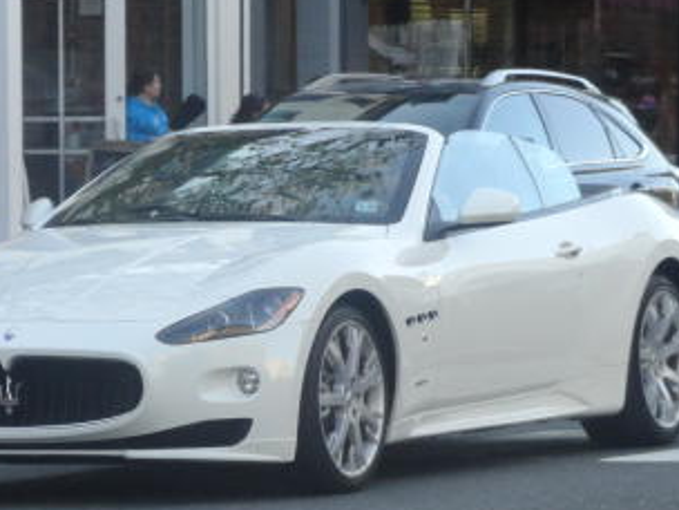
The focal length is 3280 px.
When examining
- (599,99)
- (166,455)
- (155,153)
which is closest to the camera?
(166,455)

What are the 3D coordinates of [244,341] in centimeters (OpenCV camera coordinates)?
(-32, 29, 1115)

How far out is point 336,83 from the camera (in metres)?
18.5

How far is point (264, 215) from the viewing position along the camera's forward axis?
1225cm

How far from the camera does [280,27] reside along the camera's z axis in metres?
29.2

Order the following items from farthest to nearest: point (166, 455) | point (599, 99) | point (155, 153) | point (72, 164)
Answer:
point (72, 164), point (599, 99), point (155, 153), point (166, 455)

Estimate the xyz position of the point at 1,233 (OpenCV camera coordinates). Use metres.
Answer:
(-1.74, -0.11, 16.82)

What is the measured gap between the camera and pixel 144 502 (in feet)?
37.9

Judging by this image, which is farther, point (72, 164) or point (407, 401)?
point (72, 164)

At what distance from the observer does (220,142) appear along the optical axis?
13083 millimetres

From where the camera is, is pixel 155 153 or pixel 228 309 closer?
pixel 228 309

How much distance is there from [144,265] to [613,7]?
21.1 m

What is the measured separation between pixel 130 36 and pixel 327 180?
15542 millimetres

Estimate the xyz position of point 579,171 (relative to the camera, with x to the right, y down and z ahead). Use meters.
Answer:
(1.13, -0.39, 15.53)

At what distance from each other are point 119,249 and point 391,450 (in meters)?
2.36

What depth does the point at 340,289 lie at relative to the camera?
11.5 m

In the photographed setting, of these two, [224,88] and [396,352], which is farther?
[224,88]

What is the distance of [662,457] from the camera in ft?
43.0

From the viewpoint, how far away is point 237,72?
28.2m

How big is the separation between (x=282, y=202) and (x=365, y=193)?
1.03 ft

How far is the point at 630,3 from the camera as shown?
93.2ft

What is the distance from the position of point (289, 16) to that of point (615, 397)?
16.2 metres

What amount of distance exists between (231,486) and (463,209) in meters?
1.36
